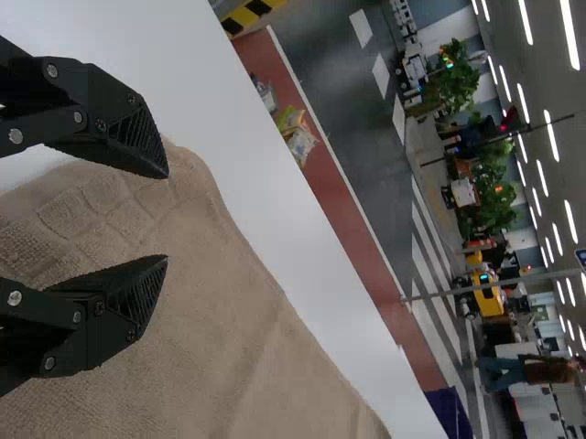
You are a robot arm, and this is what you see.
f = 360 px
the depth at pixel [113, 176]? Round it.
About 24 centimeters.
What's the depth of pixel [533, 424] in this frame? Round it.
About 741 centimeters.
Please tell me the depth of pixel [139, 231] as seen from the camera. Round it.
About 25 centimeters.
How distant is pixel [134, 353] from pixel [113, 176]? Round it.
About 12 centimeters.
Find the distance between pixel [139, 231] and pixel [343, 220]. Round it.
About 271 centimeters.
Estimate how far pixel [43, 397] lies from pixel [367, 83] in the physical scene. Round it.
About 577 centimeters.
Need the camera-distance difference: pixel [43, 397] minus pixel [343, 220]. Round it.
About -273 centimeters.
